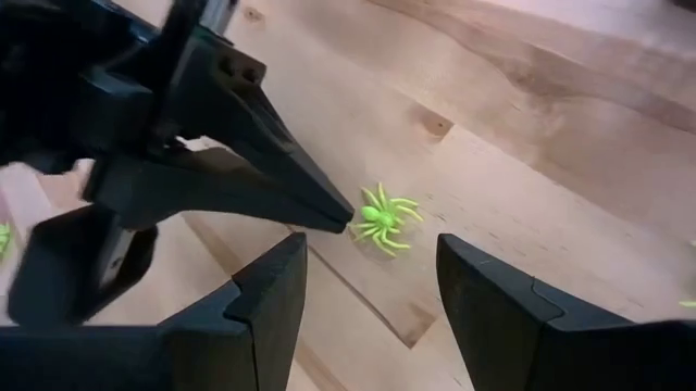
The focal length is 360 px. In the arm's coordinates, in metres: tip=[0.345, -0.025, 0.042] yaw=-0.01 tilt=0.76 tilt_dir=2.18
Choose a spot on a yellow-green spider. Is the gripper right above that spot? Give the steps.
Yellow-green spider: pixel (383, 223)
Spot straight below the gripper: (424, 259)
Gap right in the image ≈ -0.017 m
Gap up in the image ≈ 0.017 m
Image right, in the arm's axes = (cos(yaw), sin(yaw)) = (cos(-0.01), sin(-0.01)) = (1.000, -0.010)
Image up, in the arm's axes = (-sin(yaw), cos(yaw)) = (0.010, 1.000)
Move = gap right · image right + gap up · image up = -0.017 · (1.000, -0.010) + 0.017 · (0.010, 1.000) = (-0.017, 0.017) m
New position = tip + move = (0.345, -0.025) + (-0.017, 0.017) = (0.328, -0.008) m
Length of the move = √((-0.017)² + 0.017²) = 0.024 m
Lined up (within 0.02 m)? 0.024 ≥ 0.02, so no
